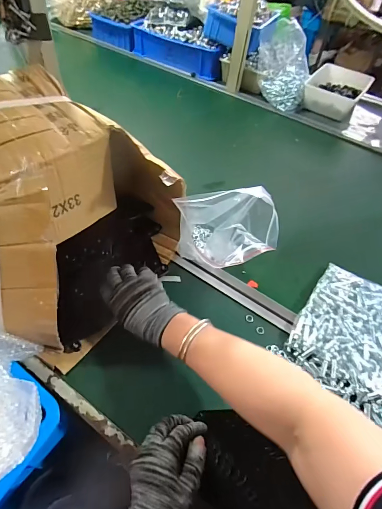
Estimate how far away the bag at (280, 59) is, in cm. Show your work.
Edges: (283, 17), (283, 112)
True span ≈ 28.3 cm
Span in pixels = 112 - 17 = 95 px
Focal length ≈ 330 px
Depth = focal length · true span / span in pixels = 330 · 28.3 / 95 = 98.3 cm
